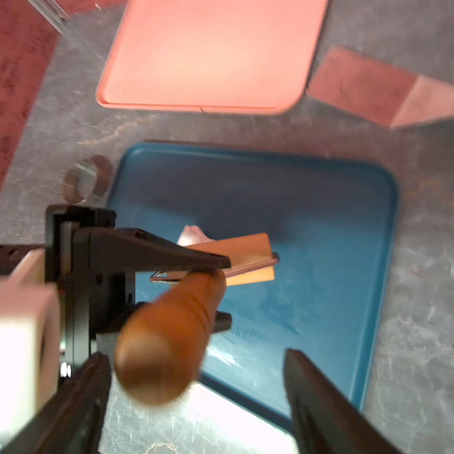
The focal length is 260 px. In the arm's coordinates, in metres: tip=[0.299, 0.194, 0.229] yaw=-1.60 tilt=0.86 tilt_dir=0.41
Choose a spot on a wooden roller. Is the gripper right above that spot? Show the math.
Wooden roller: pixel (169, 341)
Spot straight below the gripper: (194, 367)
Error right in the picture ≈ -0.001 m
Error up in the picture ≈ 0.010 m
Picture right, in the arm's axes = (cos(yaw), sin(yaw)) = (cos(-1.60), sin(-1.60)) = (-0.029, -1.000)
Picture up, in the arm's axes = (-sin(yaw), cos(yaw)) = (1.000, -0.029)
Move = error right × picture right + error up × picture up = -0.001 × (-0.029, -1.000) + 0.010 × (1.000, -0.029) = (0.010, 0.001) m
Target = tip + move = (0.299, 0.194) + (0.010, 0.001) = (0.309, 0.195) m
Distance to move = √(0.010² + 0.001²) = 0.010 m
Lined up (within 0.02 m)? 0.010 < 0.02, so yes
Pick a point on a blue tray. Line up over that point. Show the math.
Blue tray: pixel (325, 215)
Spot straight below the gripper: (194, 367)
Error right in the picture ≈ 0.059 m
Error up in the picture ≈ 0.111 m
Picture right, in the arm's axes = (cos(yaw), sin(yaw)) = (cos(-1.60), sin(-1.60)) = (-0.029, -1.000)
Picture up, in the arm's axes = (-sin(yaw), cos(yaw)) = (1.000, -0.029)
Move = error right × picture right + error up × picture up = 0.059 × (-0.029, -1.000) + 0.111 × (1.000, -0.029) = (0.109, -0.062) m
Target = tip + move = (0.299, 0.194) + (0.109, -0.062) = (0.408, 0.132) m
Distance to move = √(0.109² + (-0.062)²) = 0.125 m
Lined up to begin with (within 0.02 m)? 0.125 ≥ 0.02, so no
